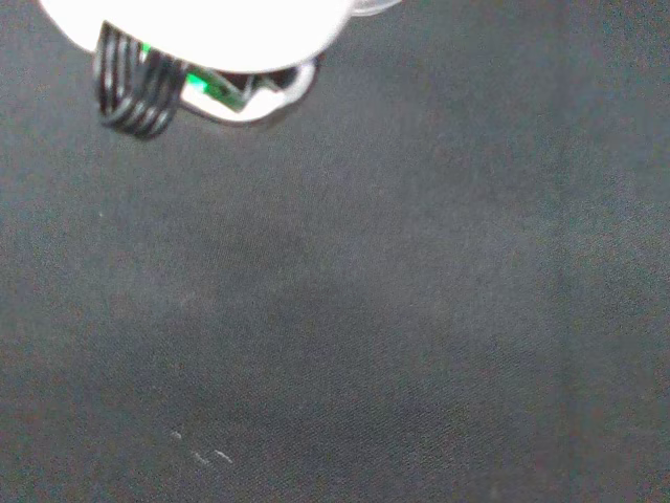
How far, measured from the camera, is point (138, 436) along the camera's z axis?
7.17 inches

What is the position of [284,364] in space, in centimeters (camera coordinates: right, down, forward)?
(-1.6, 3.4, 19.3)

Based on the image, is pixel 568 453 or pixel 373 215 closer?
pixel 568 453

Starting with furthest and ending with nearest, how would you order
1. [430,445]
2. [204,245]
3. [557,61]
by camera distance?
[557,61] > [204,245] > [430,445]

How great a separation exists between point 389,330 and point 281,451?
0.048 metres

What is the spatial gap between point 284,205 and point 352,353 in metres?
0.057

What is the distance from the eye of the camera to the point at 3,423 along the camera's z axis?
0.183m

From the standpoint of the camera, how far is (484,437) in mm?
184

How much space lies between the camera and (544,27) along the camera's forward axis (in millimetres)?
259

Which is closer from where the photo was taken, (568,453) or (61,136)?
(568,453)

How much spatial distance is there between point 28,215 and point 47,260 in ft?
0.062

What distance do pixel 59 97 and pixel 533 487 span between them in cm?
20.6

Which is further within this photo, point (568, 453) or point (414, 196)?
point (414, 196)

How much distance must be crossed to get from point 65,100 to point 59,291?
0.077m

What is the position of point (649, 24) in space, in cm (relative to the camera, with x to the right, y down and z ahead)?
(12.6, -9.3, 26.2)

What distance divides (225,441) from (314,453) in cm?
2.5

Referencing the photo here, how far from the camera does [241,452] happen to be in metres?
0.181

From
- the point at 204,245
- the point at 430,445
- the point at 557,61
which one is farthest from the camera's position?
the point at 557,61

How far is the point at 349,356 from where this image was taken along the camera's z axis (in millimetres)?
194

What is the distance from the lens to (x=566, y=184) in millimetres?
225

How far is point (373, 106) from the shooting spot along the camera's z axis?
239 millimetres

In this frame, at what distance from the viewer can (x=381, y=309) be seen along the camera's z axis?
20.2cm

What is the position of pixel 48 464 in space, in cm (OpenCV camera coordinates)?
(-8.0, 5.9, 17.8)
